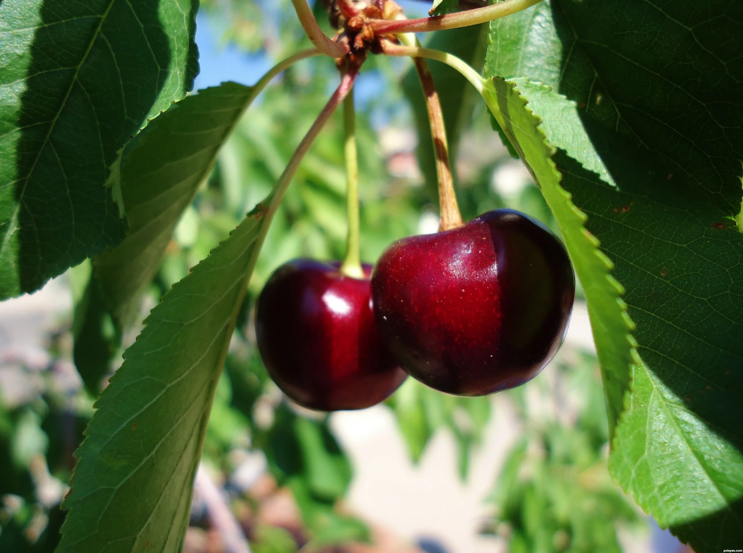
Along the viewing direction, how far away is the glossy green leaf at <164, 187>? Answer in inches. 5
What distance separates the brown woody stem at <438, 145> from the camera? Answer in inches. 4
Tell me how far into the scene the pair of cherries sits, measured from the camera. Answer in inches. 4
farther from camera: the point at <722, 60> or the point at <310, 355>? point at <310, 355>
please estimate depth for the point at <443, 325>
Answer in inches. 4
what is distance between the brown woody stem at <438, 145> and the pair of cherries at <419, 316>
Answer in inches. 1
